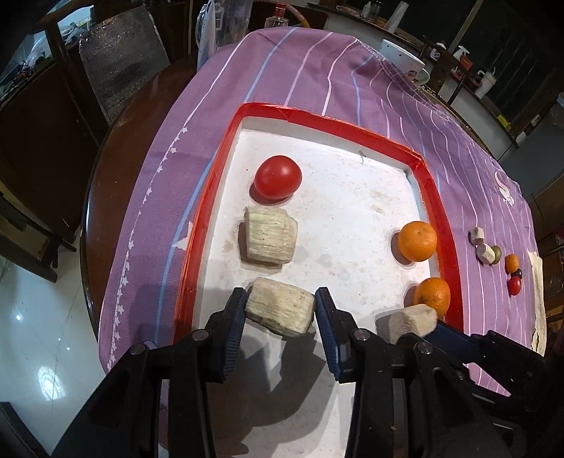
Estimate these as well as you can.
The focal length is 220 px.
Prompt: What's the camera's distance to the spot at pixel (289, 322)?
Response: approximately 4.1in

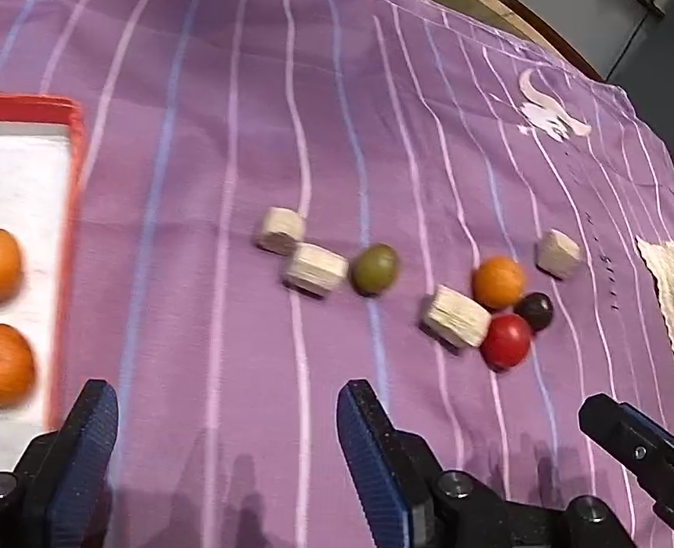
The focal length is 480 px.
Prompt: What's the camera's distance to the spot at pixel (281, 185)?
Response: approximately 11.1in

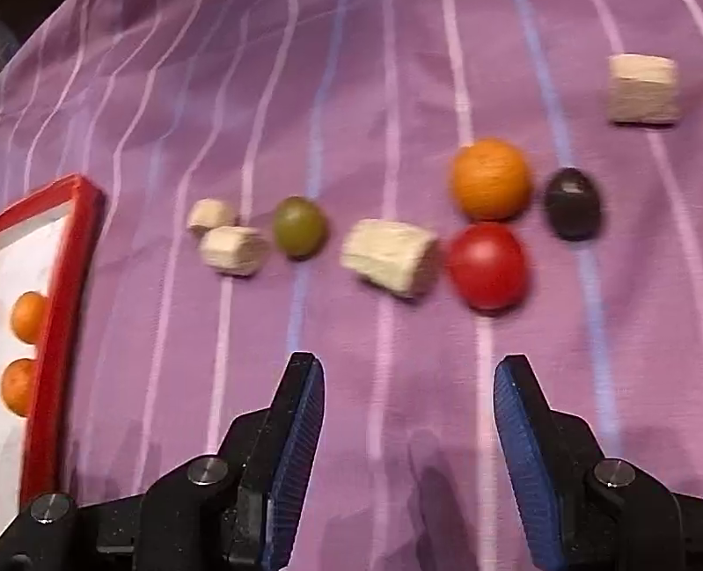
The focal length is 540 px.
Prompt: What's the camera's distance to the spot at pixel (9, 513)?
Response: approximately 10.7in

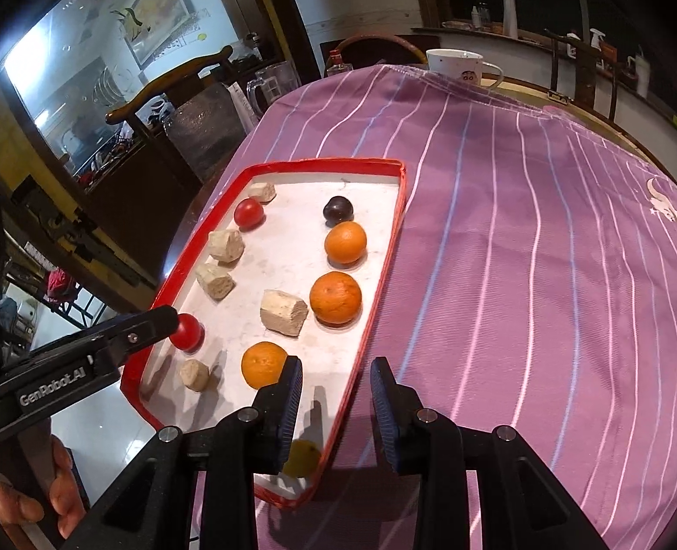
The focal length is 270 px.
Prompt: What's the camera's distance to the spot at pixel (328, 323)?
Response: approximately 7.6in

